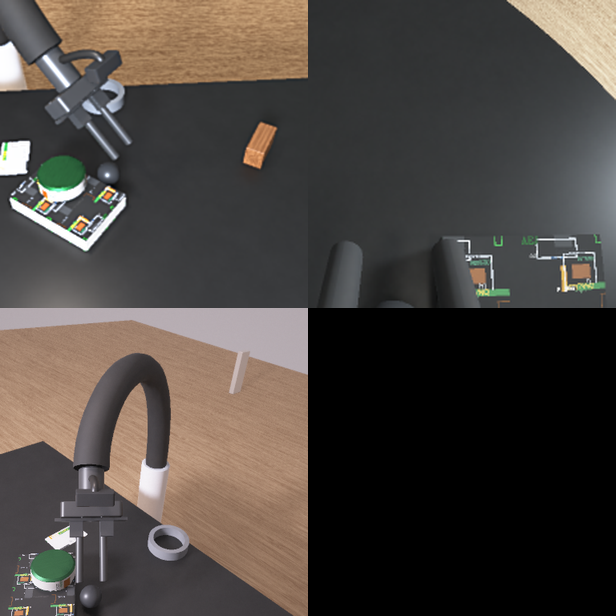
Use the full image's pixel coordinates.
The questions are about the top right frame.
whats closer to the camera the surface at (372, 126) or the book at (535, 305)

the book at (535, 305)

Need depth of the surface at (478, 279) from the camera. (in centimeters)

Its depth is about 21.5 centimeters.

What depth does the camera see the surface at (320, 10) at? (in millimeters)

About 335 millimeters.

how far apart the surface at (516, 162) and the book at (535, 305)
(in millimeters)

Roughly 119 millimeters.

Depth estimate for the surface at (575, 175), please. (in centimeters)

Depth: 29.8 centimeters.

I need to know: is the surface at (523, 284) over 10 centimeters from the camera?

Yes.

